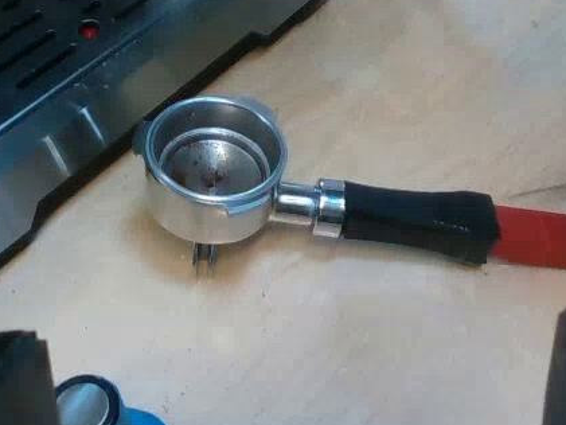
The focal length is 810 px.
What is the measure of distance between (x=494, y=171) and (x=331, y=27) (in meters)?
0.135

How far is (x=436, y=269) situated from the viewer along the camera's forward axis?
380 millimetres

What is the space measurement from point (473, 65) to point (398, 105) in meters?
0.056

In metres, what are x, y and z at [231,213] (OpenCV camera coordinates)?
(-0.020, 0.000, 0.322)

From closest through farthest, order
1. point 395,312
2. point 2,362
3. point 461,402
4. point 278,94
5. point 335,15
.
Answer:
1. point 2,362
2. point 461,402
3. point 395,312
4. point 278,94
5. point 335,15

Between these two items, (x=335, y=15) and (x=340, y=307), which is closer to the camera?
(x=340, y=307)

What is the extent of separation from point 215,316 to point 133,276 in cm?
4.4

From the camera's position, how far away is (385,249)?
0.386m

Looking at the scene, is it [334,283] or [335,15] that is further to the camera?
[335,15]

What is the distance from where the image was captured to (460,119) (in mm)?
438

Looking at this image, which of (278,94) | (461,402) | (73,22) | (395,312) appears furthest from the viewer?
(278,94)

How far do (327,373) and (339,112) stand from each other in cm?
15.4

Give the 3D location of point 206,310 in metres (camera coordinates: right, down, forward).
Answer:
(-0.034, 0.044, 0.365)

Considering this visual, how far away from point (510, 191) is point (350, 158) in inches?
3.21

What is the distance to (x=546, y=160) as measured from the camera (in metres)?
0.421

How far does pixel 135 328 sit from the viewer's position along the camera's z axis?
1.177 feet

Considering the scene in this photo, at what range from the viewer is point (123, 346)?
13.93 inches

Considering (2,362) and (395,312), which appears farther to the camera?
(395,312)

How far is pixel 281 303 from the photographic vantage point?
36.8cm

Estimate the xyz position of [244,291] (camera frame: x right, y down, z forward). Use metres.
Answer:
(-0.018, 0.036, 0.371)

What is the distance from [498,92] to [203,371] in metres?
0.228

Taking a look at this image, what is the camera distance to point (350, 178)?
1.351 ft

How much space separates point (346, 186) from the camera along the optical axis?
0.362m
